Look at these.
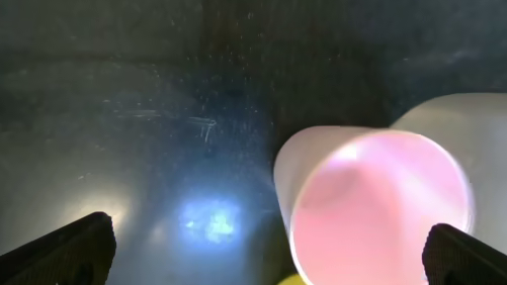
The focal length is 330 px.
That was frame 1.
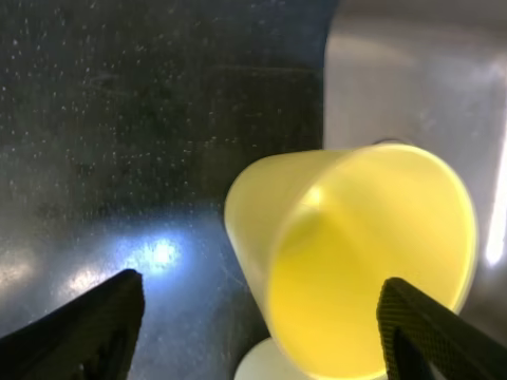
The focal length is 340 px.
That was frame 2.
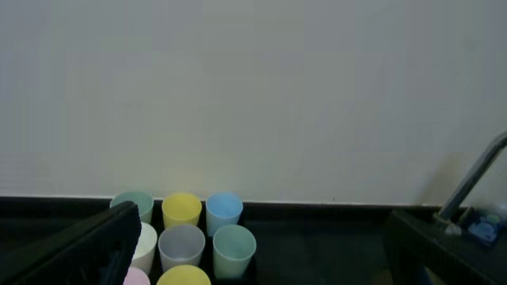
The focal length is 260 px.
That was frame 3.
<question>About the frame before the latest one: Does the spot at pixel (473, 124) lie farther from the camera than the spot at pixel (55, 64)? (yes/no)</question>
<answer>yes</answer>
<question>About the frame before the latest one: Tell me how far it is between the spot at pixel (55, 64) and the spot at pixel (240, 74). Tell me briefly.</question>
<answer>Somewhere around 7.8 cm.</answer>
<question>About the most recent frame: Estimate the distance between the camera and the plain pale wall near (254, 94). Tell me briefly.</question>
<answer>Estimated at 46.8 cm.</answer>
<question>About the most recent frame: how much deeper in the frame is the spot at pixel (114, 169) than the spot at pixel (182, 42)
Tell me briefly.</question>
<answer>8.6 cm farther.</answer>
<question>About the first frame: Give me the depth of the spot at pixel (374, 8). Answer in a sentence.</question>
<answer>The camera is 19.5 cm from the spot at pixel (374, 8).</answer>
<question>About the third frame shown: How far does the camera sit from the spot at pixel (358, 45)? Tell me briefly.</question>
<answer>46.0 cm from the camera.</answer>
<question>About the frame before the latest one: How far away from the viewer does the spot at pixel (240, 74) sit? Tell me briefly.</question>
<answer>About 16.1 cm from the camera.</answer>
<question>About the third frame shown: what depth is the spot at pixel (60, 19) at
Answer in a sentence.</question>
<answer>It's 37.4 cm away.</answer>
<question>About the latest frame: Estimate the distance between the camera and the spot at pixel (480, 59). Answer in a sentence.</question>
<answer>That's 51.8 cm.</answer>
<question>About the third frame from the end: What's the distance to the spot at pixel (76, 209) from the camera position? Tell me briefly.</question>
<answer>Roughly 18.6 cm.</answer>
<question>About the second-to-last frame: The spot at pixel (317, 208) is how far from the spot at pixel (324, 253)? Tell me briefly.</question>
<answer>About 2.2 cm.</answer>
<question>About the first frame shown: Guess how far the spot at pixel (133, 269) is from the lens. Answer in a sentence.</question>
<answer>Its depth is about 19.9 cm.</answer>
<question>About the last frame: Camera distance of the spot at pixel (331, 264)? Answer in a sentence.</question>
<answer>The camera is 54.7 cm from the spot at pixel (331, 264).</answer>
